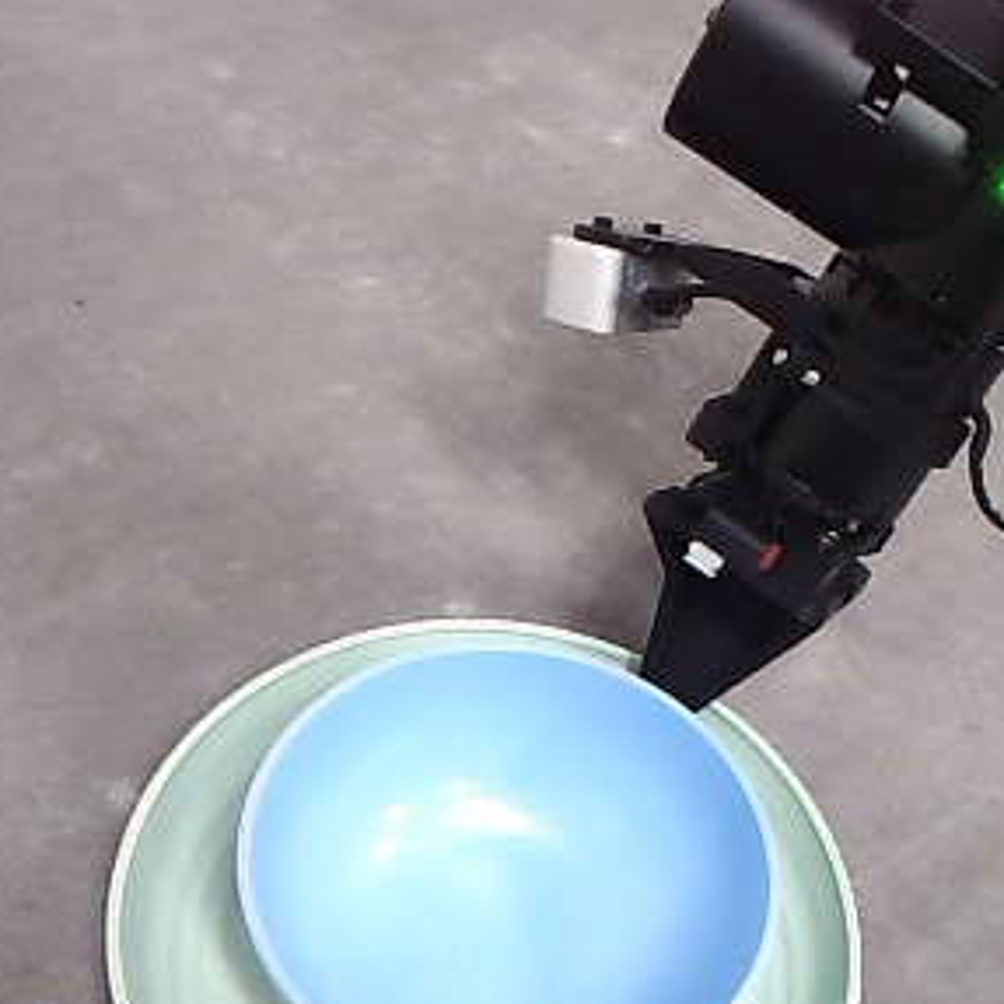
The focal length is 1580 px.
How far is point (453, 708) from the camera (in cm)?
46.0
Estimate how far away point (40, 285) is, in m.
0.591
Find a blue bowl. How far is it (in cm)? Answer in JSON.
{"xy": [502, 858], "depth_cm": 46.0}
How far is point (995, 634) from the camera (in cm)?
56.4
